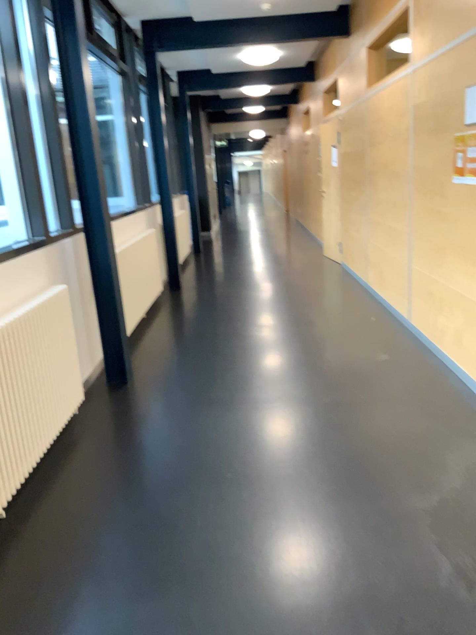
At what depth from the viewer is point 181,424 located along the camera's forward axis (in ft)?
10.3

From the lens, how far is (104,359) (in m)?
3.82

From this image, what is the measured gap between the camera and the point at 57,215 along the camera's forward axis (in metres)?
3.68

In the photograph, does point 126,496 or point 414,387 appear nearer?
point 126,496

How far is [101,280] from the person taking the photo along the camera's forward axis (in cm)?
369

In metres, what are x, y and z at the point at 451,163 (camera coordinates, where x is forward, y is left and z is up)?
(3.37, -1.36, 0.93)

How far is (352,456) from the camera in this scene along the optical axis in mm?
2650

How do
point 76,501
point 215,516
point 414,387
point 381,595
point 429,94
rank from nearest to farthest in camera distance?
1. point 381,595
2. point 215,516
3. point 76,501
4. point 414,387
5. point 429,94

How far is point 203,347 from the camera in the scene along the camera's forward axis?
4.47m

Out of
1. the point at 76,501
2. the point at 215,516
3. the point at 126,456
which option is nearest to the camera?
the point at 215,516

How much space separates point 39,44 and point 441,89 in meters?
2.66

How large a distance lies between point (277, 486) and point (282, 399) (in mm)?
944

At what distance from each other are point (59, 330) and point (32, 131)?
124 cm

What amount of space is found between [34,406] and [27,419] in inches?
3.8

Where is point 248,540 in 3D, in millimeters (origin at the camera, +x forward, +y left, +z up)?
(2105, -44, -913)

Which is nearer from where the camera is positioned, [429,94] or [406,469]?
[406,469]

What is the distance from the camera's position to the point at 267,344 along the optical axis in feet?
14.3

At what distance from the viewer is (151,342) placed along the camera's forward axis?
187 inches

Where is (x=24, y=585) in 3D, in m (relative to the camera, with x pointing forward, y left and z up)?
(1.94, 0.78, -1.01)

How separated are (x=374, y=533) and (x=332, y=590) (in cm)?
35

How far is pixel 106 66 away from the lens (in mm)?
3479

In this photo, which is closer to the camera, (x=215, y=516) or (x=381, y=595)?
(x=381, y=595)

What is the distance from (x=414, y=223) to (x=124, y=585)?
3.17 meters
